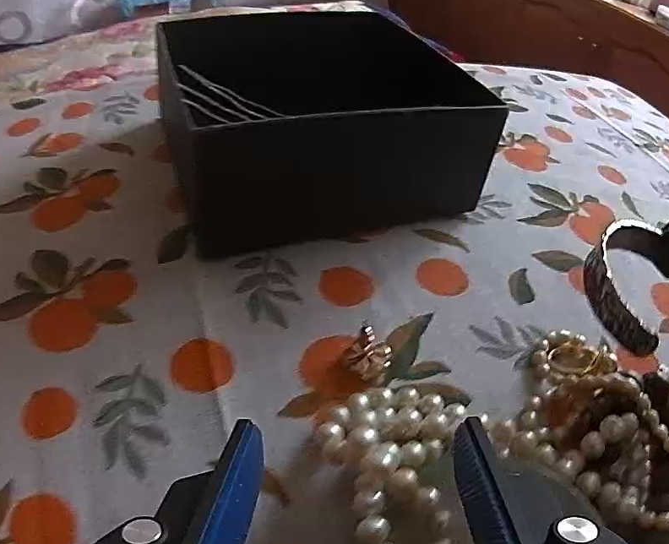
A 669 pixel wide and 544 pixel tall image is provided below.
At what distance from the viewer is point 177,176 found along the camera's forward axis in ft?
0.738

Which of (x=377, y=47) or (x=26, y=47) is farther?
(x=26, y=47)

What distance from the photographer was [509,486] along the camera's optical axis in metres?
0.087

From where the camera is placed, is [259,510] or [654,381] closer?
[259,510]

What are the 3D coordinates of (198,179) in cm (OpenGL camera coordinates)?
(-4.5, 3.1, -16.8)

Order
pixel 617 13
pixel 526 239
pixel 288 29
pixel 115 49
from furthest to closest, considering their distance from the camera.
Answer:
pixel 617 13 > pixel 115 49 > pixel 288 29 > pixel 526 239

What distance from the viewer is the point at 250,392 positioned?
156 millimetres

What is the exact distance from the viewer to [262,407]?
0.501ft

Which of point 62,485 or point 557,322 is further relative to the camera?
point 557,322

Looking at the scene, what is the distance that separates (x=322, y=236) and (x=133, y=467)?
4.56 inches

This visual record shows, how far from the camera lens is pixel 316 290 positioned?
191 mm

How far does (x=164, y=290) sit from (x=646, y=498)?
18.1cm

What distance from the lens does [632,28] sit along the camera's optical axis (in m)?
1.156

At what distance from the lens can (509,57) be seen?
1.622 metres

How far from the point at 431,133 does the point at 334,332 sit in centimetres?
8.3

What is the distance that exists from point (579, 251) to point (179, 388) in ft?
0.612

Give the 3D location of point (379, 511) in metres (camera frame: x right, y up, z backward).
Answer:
(0.011, -0.060, -0.120)

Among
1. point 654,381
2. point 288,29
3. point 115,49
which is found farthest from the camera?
point 115,49

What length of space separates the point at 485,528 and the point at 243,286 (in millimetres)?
127

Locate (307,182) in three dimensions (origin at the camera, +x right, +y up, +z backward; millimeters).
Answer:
(-10, 32, -187)

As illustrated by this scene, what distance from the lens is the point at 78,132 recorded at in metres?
0.259

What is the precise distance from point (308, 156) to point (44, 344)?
0.113 m

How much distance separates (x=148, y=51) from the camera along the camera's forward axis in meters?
1.100
